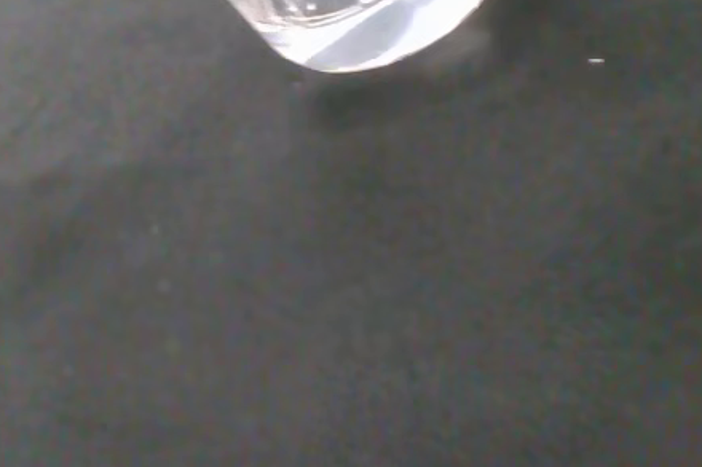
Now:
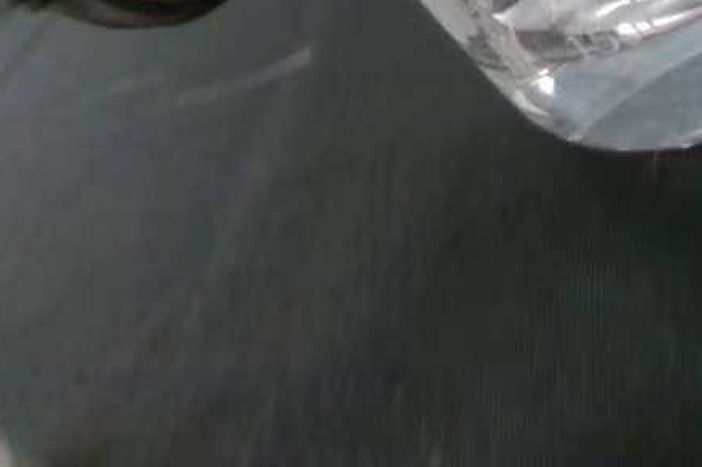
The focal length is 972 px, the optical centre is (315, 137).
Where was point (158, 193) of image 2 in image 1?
[33, 6]
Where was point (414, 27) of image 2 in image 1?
out of view
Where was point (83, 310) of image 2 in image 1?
out of view
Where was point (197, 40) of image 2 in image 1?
out of view
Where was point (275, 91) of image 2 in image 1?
out of view
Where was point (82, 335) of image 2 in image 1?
out of view
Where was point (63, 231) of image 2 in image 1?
out of view
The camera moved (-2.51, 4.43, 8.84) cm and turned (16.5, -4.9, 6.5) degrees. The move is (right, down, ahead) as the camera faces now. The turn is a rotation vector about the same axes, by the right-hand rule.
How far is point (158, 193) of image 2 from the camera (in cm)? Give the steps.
Same point in image 1: (33, 6)
Lens distortion: small
With the camera's turn undone = (33, 6) rotated by (-16.5, 4.9, -6.5) degrees = (123, 315)
Disparity in y = 315 - 193 = 122 px
Pixels from centre = 315 - 137 = 178 px
Depth = (focal length · move down - pixels from centre · move ahead) / disparity = (972 · 4.43 - 178 · 8.84) / 122 = (4305.96 - 1573.52) / 122 = 2732.44 / 122 = 22.4 cm
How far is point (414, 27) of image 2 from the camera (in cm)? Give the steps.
Same point in image 1: out of view, so can't triangulate
Depth ≈ 19.4 cm
